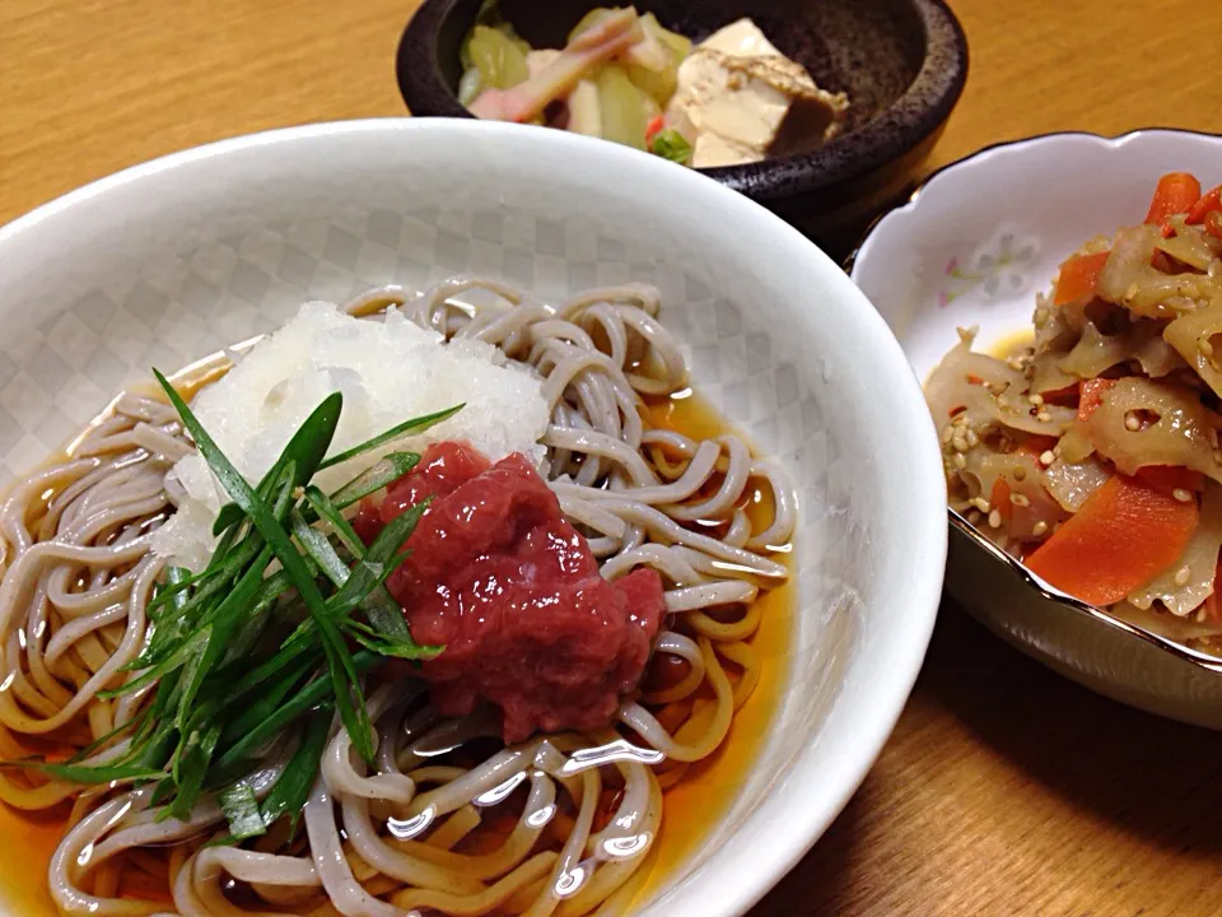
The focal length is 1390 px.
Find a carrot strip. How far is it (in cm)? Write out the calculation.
Location: (1115, 541)
Edge pixels: (1043, 578), (1195, 501)
Size in the image = √((1195 − 1043)² + (578 − 501)²) = 170 px
Physical size ≈ 3.1 cm
Depth = focal length × physical size / size in the image = 1390 × 3.1 / 170 = 25.3 cm
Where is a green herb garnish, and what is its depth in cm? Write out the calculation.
Location: (264, 633)
Edge pixels: (172, 817), (413, 419)
Size in the image = √((413 − 172)² + (817 − 419)²) = 465 px
Physical size ≈ 7.5 cm
Depth = focal length × physical size / size in the image = 1390 × 7.5 / 465 = 22.4 cm
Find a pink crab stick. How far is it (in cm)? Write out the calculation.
Location: (560, 70)
Edge pixels: (480, 117), (638, 21)
Size in the image = √((638 − 480)² + (117 − 21)²) = 185 px
Physical size ≈ 4.5 cm
Depth = focal length × physical size / size in the image = 1390 × 4.5 / 185 = 33.8 cm
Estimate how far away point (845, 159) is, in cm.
28.9
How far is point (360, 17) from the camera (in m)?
0.40
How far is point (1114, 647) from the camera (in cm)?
23.5
